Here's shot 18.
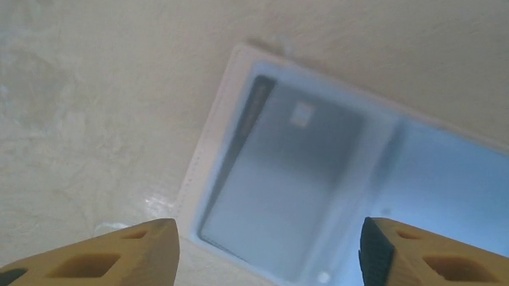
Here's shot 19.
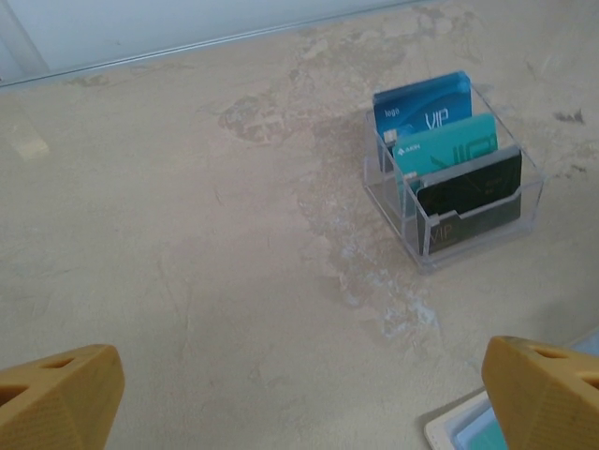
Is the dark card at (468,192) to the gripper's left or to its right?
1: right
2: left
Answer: 1: right
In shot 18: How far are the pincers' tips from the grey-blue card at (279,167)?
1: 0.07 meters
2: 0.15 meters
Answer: 1: 0.07 meters
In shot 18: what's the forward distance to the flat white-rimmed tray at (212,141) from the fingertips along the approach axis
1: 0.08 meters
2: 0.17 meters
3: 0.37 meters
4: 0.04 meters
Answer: 1: 0.08 meters
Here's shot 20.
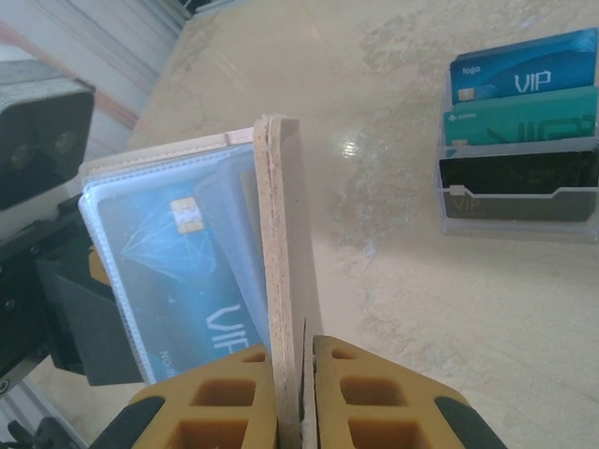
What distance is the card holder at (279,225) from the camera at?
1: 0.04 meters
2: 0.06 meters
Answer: 2: 0.06 meters
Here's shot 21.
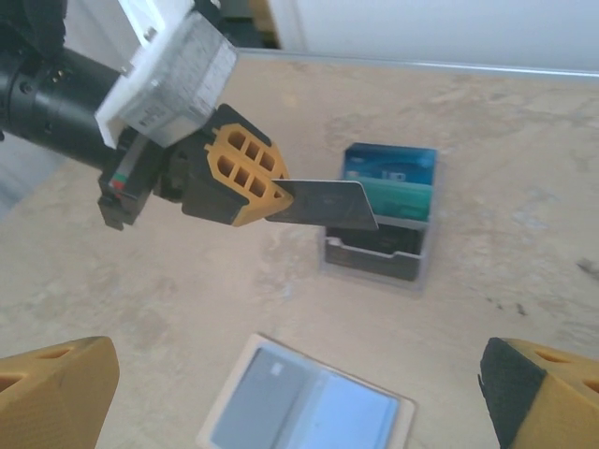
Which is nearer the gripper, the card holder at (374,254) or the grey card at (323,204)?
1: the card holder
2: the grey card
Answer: 2: the grey card
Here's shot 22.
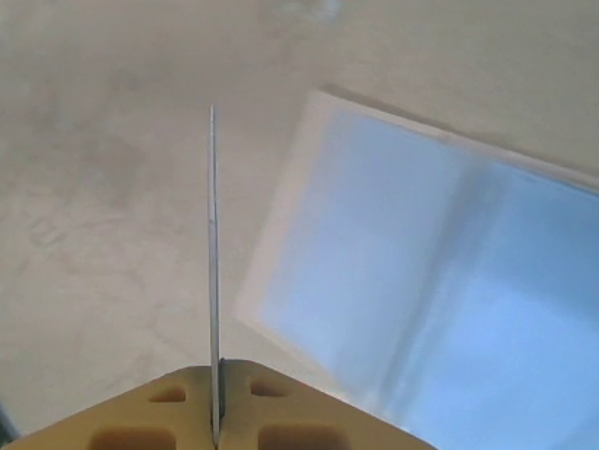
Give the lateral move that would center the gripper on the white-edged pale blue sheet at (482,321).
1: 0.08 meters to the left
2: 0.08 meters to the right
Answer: 2: 0.08 meters to the right
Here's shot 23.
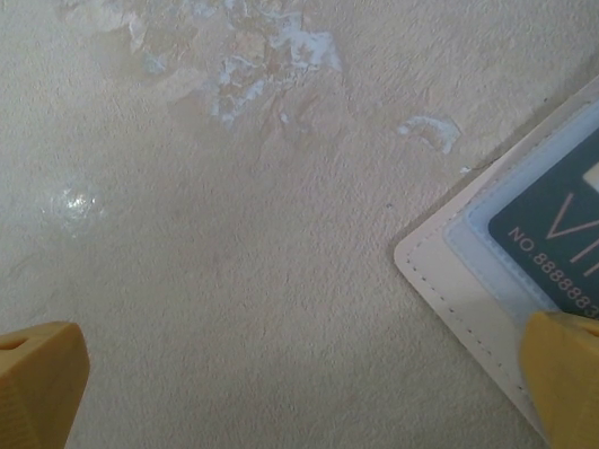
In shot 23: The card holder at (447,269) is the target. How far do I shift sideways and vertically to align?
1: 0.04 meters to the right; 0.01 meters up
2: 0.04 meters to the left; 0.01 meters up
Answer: 1: 0.04 meters to the right; 0.01 meters up
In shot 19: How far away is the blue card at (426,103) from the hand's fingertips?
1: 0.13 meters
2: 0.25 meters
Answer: 2: 0.25 meters
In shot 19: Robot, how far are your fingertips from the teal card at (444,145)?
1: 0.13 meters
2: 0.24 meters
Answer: 2: 0.24 meters
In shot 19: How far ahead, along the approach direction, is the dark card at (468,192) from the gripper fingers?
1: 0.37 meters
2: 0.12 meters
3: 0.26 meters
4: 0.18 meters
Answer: 4: 0.18 meters
